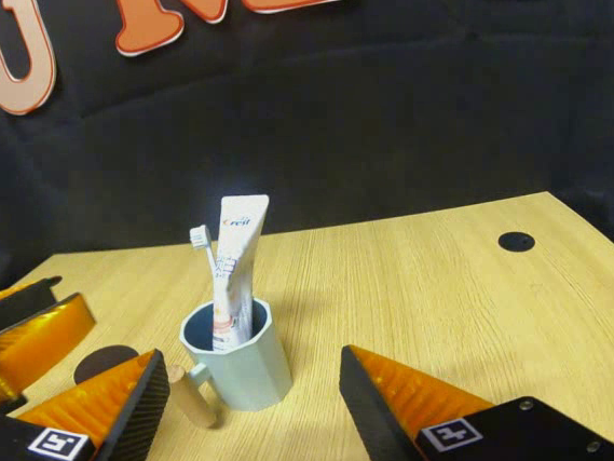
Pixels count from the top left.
Who is nearer to the camera, the point at (x=163, y=25) or the stubby wooden handle located at (x=194, y=397)?
The stubby wooden handle located at (x=194, y=397)
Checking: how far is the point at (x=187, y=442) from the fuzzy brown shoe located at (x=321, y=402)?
There isn't a fuzzy brown shoe in this view.
Where in the image can you see a light wood-grain desktop?
(x=466, y=315)
